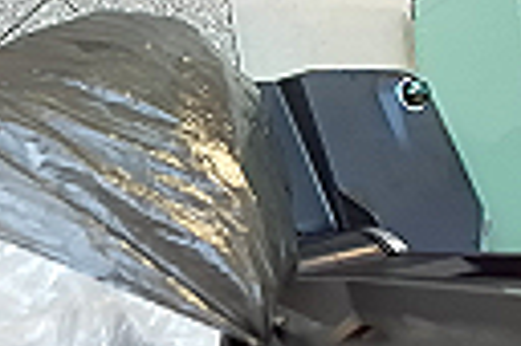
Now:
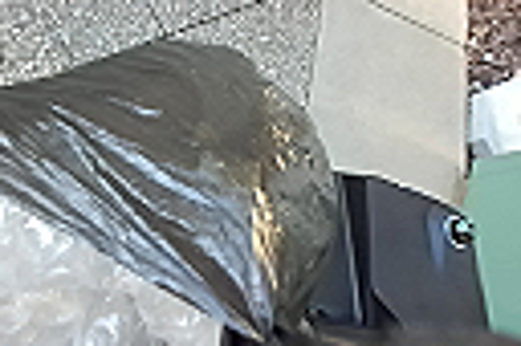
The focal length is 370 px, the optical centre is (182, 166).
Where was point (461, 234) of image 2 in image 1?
[415, 95]
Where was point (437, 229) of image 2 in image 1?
[391, 101]
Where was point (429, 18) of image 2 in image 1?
out of view
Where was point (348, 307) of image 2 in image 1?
[321, 217]
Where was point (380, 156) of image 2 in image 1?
[323, 36]
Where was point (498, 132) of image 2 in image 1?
out of view
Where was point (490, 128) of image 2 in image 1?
out of view
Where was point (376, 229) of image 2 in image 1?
[325, 126]
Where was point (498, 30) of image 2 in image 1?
out of view
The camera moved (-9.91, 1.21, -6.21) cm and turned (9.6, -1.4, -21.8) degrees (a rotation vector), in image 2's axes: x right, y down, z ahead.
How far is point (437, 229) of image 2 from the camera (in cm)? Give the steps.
In image 1: (391, 101)
Lens distortion: small
With the camera's turn undone = (391, 101) rotated by (-9.6, 1.4, 21.8) degrees = (401, 247)
Parallax in x = 401 − 437 = -36 px
Pixels from centre = 401 − 182 = 219 px
Depth = (focal length × move right − pixels from centre × move ahead) ÷ parallax = (370 × (-9.91) − 219 × (-6.21)) ÷ (-36) = (-3666.7 − (-1359.99)) ÷ (-36) = -2306.71 ÷ (-36) = 64.1 cm
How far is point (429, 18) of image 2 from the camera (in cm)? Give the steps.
In image 1: out of view, so can't triangulate
Estimated depth ≈ 125.5 cm
